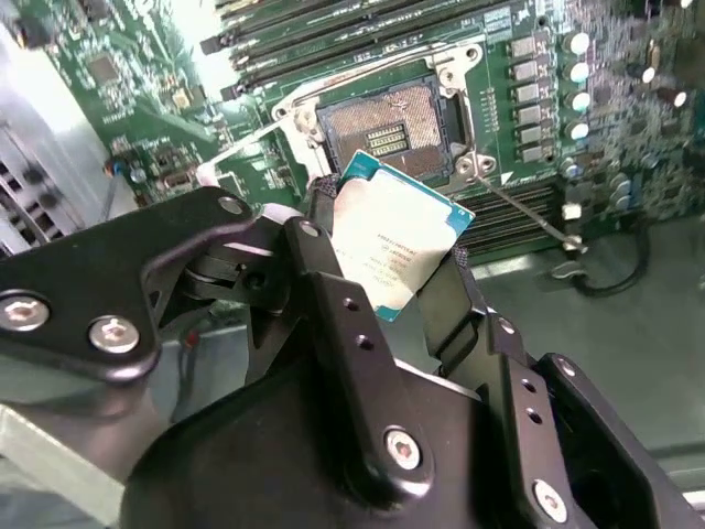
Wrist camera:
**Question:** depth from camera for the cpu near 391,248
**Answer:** Approx. 149 mm.

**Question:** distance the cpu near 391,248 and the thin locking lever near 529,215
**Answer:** Approx. 128 mm.

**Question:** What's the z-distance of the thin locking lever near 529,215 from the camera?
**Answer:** Approx. 242 mm.

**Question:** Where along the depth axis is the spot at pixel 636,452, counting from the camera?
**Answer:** Approx. 92 mm.

